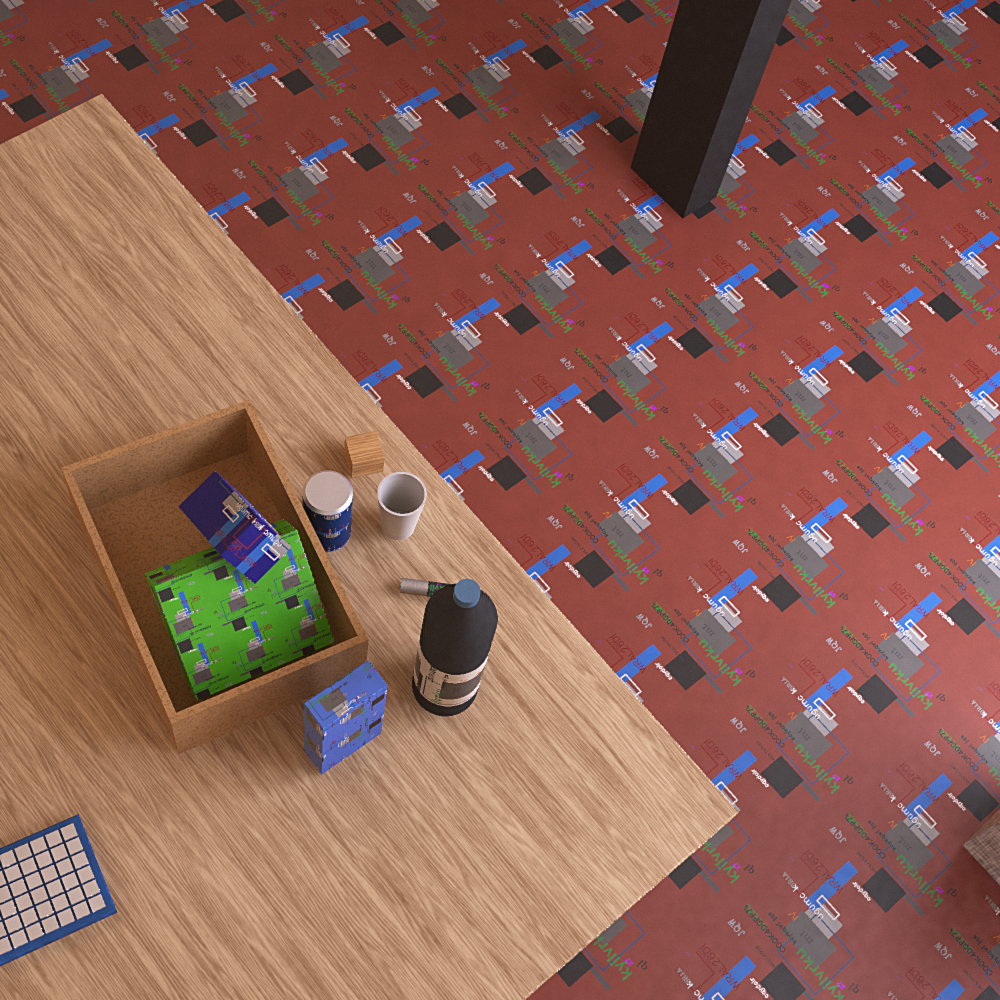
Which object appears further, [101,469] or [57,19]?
[57,19]

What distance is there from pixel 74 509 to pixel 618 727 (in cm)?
78.7

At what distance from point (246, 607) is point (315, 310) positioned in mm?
1195

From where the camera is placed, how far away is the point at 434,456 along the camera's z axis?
2.823m

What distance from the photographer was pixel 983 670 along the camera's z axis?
2750 mm

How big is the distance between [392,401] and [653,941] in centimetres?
111.1

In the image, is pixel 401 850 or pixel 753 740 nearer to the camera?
pixel 401 850

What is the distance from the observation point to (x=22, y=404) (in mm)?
2082

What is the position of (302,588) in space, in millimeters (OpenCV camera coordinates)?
(-252, 113, 1888)

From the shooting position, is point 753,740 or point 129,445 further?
point 753,740

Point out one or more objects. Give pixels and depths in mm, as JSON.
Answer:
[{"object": "battery", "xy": [420, 587], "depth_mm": 2003}]

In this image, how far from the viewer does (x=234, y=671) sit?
73.81 inches

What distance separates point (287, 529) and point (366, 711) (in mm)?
259

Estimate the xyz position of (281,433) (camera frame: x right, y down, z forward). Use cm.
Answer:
(-31.1, -9.5, 210.9)

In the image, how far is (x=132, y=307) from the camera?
2176mm

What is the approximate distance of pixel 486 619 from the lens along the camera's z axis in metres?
1.734

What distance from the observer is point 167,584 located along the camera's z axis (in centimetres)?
181.8

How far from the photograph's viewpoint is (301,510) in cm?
192.4
